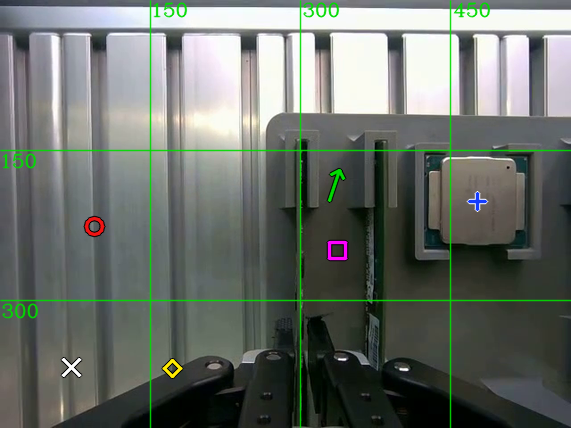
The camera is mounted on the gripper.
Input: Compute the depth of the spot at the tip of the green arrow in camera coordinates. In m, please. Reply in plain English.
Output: The camera is 0.183 meters from the spot at the tip of the green arrow.
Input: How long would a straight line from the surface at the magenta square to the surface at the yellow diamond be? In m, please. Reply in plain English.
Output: Close to 0.108 meters.
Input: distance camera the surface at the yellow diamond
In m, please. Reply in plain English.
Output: It's 0.186 meters away.
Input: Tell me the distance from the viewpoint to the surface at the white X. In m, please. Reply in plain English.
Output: I'd say 0.186 meters.
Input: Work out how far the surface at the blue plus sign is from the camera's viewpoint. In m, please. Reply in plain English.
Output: I'd estimate 0.170 meters.
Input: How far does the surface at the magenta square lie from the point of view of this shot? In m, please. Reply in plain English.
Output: Its depth is about 0.182 meters.
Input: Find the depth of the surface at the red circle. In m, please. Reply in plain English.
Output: Somewhere near 0.186 meters.
